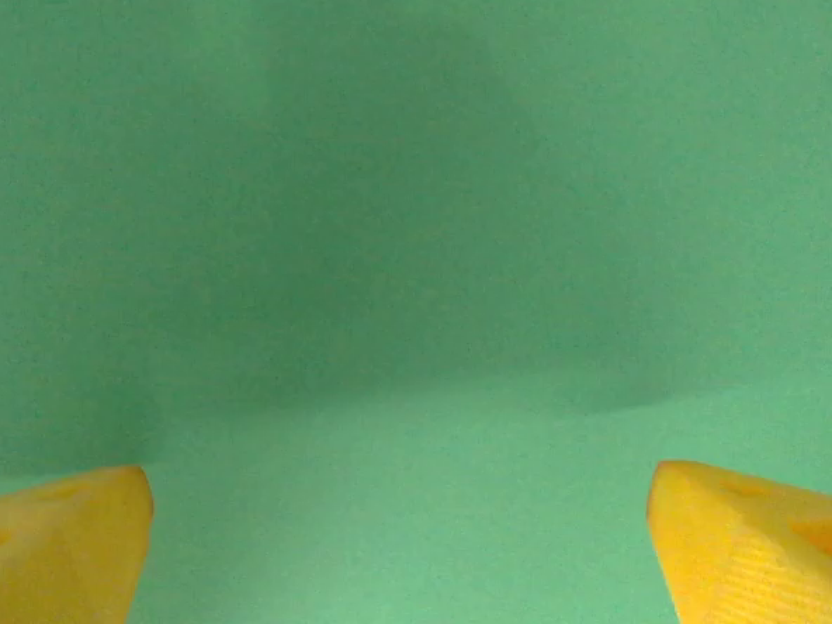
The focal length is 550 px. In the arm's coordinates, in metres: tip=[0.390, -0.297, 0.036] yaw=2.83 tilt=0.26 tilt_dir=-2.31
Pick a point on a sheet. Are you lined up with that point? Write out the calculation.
Sheet: pixel (382, 231)
Spot straight below the gripper: (389, 454)
Gap right in the image ≈ 0.000 m
Gap up in the image ≈ 0.043 m
Image right, in the arm's axes = (cos(yaw), sin(yaw)) = (cos(2.83), sin(2.83)) = (-0.952, 0.307)
Image up, in the arm's axes = (-sin(yaw), cos(yaw)) = (-0.307, -0.952)
Move = gap right * image right + gap up * image up = 0.000 * (-0.952, 0.307) + 0.043 * (-0.307, -0.952) = (-0.013, -0.041) m
New position = tip + move = (0.390, -0.297) + (-0.013, -0.041) = (0.377, -0.338) m
Length of the move = sqrt((-0.013)^2 + (-0.041)^2) = 0.043 m
Lined up (within 0.02 m)? 0.043 >= 0.02, so no
